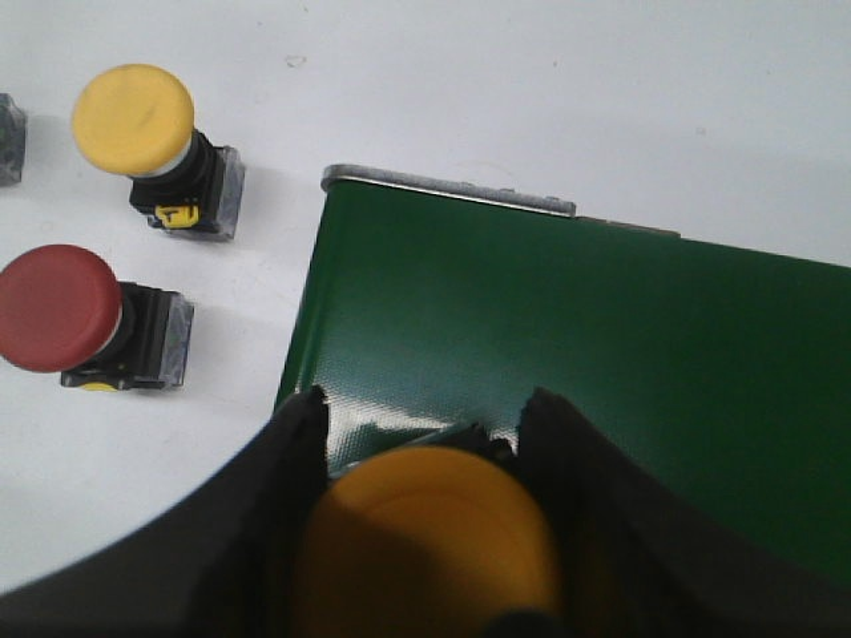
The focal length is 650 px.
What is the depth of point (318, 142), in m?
0.285
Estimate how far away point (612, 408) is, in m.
0.188
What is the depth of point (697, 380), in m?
0.190
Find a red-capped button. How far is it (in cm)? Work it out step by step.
Location: (60, 291)
Opposite edges: (60, 245), (60, 370)
Size in pixels = 370 - 245 = 125 px
True size ≈ 3.7 cm
Distance = focal length · true size / size in pixels = 650 · 3.7 / 125 = 19.2 cm
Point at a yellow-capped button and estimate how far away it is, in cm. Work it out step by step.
Location: (134, 112)
Opposite edges: (72, 119), (193, 119)
Size in pixels = 193 - 72 = 121 px
True size ≈ 3.7 cm
Distance = focal length · true size / size in pixels = 650 · 3.7 / 121 = 19.9 cm
